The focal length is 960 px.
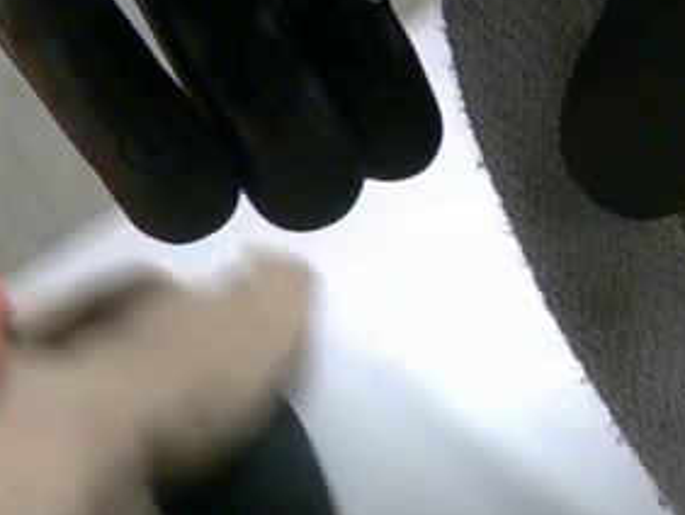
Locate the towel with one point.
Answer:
[649, 377]

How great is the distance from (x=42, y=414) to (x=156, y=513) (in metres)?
0.037

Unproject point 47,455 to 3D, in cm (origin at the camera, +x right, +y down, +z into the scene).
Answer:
(-6.6, 4.4, 21.8)

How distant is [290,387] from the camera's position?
322mm

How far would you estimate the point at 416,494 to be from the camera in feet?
0.825

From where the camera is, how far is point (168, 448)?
0.235 meters

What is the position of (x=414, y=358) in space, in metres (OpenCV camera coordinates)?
(0.023, 0.032, 0.303)

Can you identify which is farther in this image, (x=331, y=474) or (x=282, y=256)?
(x=282, y=256)

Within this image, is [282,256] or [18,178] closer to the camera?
[282,256]

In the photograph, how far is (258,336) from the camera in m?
0.320

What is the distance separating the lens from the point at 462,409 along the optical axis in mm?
272

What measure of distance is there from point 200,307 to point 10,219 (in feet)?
0.916

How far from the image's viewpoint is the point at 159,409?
233 mm

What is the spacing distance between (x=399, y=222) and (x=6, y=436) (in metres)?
0.196

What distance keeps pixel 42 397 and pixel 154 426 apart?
0.118 feet

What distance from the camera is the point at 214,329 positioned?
33.7 cm

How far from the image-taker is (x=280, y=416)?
284mm
